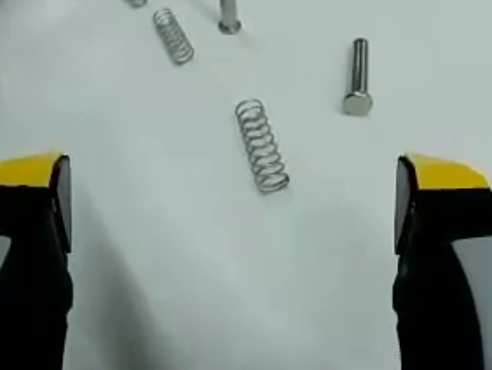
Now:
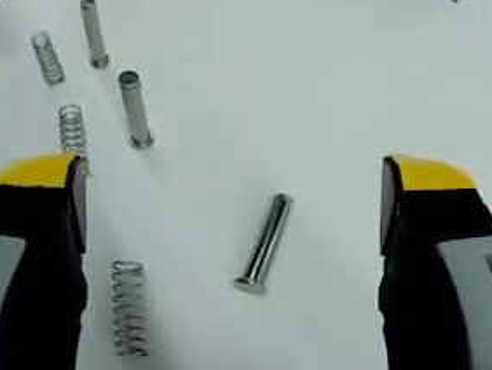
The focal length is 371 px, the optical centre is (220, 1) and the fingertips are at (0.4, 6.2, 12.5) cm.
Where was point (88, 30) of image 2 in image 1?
out of view
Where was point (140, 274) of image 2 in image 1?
[260, 114]
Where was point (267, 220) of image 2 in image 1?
[354, 55]
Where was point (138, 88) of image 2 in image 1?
out of view
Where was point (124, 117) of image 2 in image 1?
[214, 7]
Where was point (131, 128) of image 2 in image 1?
[221, 14]
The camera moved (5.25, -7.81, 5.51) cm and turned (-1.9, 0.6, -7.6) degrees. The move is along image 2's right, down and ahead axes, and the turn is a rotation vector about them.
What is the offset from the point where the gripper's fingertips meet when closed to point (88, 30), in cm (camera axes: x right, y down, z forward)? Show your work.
Match in image 1: out of view, so can't triangulate
Depth: about 25.6 cm
Right of the camera: about -9.6 cm
Down from the camera: about 2.1 cm
Offset = (right, down, depth) - fingertips = (-9.6, 2.1, 25.6) - (0.4, 6.2, 12.5) = (-10.0, -4.1, 13.1) cm
If I closed now, would that point be between the fingertips? no
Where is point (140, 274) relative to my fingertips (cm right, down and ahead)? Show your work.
Match in image 1: (260, 114)
Lens distortion: too large to triangulate
Depth: about 14.7 cm
Right of the camera: about -4.0 cm
Down from the camera: about 13.9 cm
Offset = (right, down, depth) - fingertips = (-4.0, 13.9, 14.7) - (0.4, 6.2, 12.5) = (-4.4, 7.7, 2.2) cm
If I closed now, would that point be between the fingertips? no
